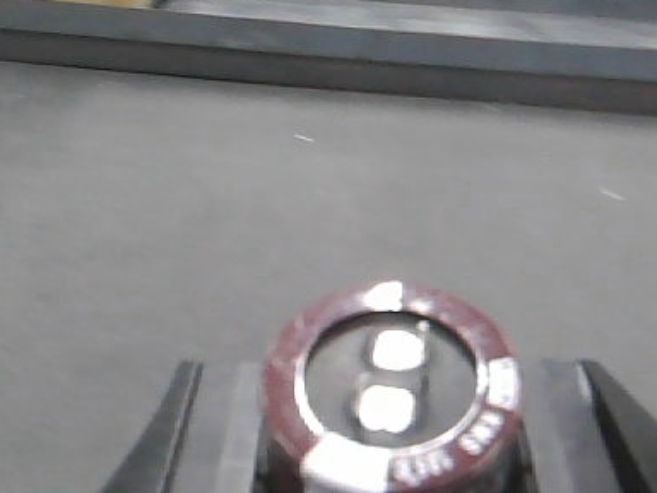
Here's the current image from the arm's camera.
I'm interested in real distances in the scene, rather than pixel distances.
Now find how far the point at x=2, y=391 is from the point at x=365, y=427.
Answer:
53.5cm
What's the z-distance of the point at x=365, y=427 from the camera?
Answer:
9.6cm
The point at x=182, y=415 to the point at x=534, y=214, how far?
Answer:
69.0cm
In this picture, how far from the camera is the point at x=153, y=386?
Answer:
58.4cm
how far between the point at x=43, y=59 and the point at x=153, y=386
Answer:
54.6cm
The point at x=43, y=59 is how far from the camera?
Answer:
98.6cm
